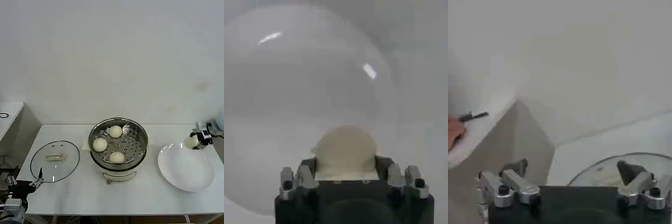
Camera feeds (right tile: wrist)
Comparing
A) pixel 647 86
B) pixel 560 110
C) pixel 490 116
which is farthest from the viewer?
pixel 560 110

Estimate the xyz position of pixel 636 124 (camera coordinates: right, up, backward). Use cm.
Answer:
(22.7, -3.7, -68.3)

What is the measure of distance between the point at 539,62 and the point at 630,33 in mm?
270

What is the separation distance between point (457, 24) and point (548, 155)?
50.1 cm

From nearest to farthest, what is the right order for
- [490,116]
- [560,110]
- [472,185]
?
1. [490,116]
2. [560,110]
3. [472,185]

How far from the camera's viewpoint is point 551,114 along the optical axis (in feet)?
2.422

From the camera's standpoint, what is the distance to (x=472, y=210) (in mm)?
935

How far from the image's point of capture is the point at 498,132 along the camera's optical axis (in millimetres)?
791

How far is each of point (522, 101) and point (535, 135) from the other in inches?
4.78

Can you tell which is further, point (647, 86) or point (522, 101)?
point (522, 101)

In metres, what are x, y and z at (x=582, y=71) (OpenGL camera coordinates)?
(0.065, 0.118, -0.673)

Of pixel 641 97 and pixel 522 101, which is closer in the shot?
pixel 641 97

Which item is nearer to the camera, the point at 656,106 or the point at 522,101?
the point at 656,106

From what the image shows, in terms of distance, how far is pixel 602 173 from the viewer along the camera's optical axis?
0.534 m

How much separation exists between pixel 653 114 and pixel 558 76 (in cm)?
30.5

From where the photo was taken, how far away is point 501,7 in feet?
2.119

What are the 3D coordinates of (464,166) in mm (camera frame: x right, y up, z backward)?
(-353, -202, -861)

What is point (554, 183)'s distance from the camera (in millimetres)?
592

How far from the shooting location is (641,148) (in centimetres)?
56.8

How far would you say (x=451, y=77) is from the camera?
748 mm

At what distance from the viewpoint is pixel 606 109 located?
0.701 metres

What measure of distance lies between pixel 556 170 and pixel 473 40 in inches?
17.99

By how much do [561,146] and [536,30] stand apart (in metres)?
0.366
